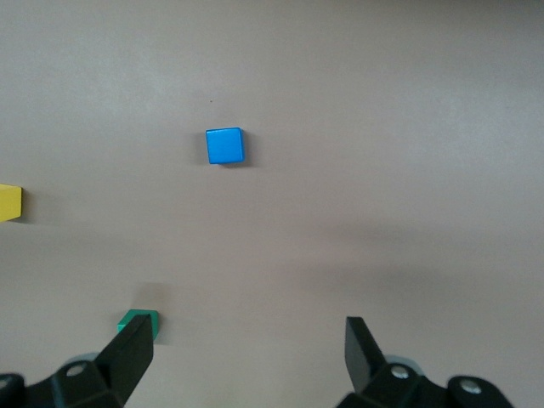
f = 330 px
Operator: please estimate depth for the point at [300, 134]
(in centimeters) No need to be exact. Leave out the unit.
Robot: 52
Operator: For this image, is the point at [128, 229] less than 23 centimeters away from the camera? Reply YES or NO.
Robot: NO
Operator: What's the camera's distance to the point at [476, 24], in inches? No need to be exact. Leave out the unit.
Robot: 20
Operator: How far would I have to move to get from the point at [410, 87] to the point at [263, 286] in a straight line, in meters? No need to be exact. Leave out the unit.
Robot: 0.40
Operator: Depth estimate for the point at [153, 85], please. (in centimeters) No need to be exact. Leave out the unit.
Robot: 51
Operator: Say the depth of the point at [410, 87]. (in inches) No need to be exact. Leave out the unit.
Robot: 20
